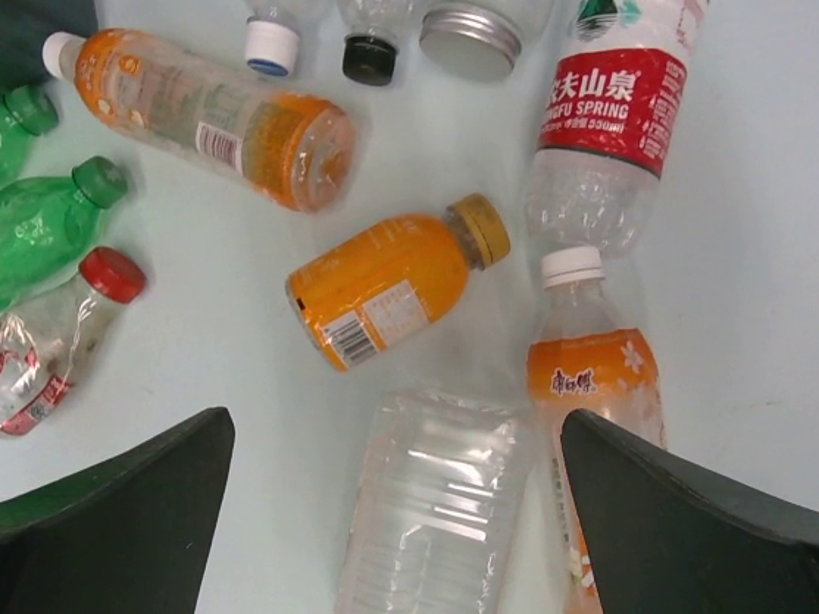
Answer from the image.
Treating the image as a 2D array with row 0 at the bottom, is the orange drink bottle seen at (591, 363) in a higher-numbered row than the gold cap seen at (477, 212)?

no

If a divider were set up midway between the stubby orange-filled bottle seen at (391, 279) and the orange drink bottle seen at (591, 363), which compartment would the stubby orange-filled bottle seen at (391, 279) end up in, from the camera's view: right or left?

left

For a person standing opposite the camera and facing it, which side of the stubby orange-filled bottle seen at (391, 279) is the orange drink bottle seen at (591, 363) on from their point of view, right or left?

left

